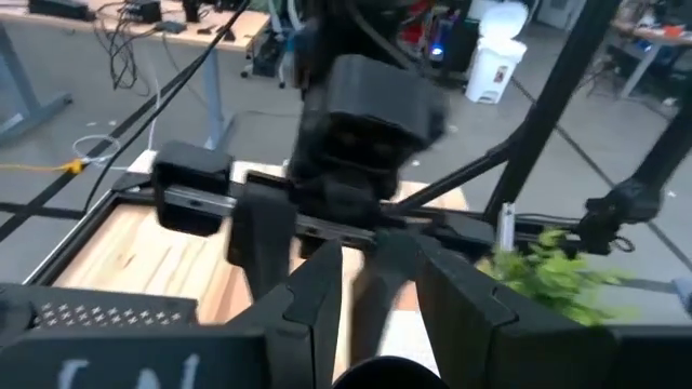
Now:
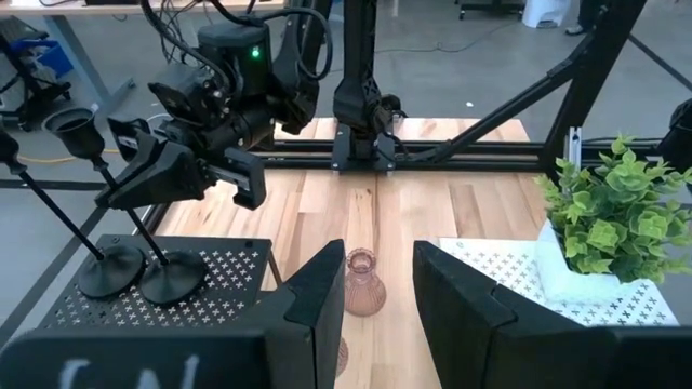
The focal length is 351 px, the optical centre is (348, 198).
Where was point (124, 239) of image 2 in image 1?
[12, 289]
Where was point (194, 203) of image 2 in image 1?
[117, 240]
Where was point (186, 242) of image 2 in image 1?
[93, 297]
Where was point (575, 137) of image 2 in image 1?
[508, 212]
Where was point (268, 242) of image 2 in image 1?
[194, 302]
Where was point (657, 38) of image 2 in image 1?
[573, 126]
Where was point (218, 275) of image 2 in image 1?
hidden
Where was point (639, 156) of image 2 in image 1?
[561, 232]
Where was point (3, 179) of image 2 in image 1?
out of view
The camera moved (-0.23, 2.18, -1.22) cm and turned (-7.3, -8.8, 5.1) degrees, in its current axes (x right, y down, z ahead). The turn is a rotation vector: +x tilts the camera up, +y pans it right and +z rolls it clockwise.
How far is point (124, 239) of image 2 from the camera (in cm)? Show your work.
In image 1: (12, 289)
Lens distortion: small
Without the rotation = (12, 289) rotated by (7.3, 8.8, -5.1) degrees = (115, 258)
Disparity in y = 258 - 239 = 19 px
Pixels from centre = 258 - 198 = 60 px
Depth = (focal length * move down - pixels from centre * move ahead) / disparity = (351 * 2.18 - 60 * (-1.22)) / 19 = (765.18 - (-73.2)) / 19 = 838.38 / 19 = 44.1 cm
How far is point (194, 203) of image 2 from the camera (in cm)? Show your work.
In image 1: (117, 240)
Lens distortion: small
Without the rotation = (117, 240) rotated by (7.3, 8.8, -5.1) degrees = (192, 210)
Disparity in y = 210 - 203 = 7 px, too small to triangulate
Depth by eye ≈ 66.9 cm
